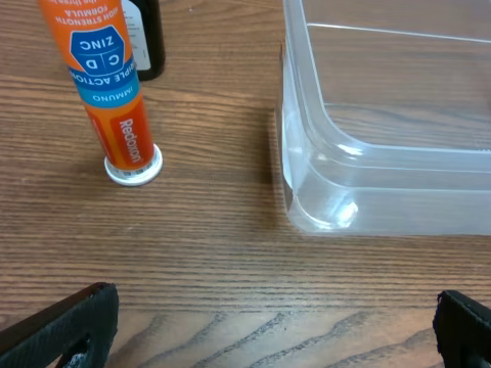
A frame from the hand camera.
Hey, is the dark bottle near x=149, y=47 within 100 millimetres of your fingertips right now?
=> Nope.
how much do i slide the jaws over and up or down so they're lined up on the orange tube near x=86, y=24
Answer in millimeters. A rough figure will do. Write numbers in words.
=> Sixty-seven millimetres to the left, seventy-two millimetres up.
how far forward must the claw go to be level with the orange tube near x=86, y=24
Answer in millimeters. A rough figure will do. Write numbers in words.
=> Sixty millimetres.
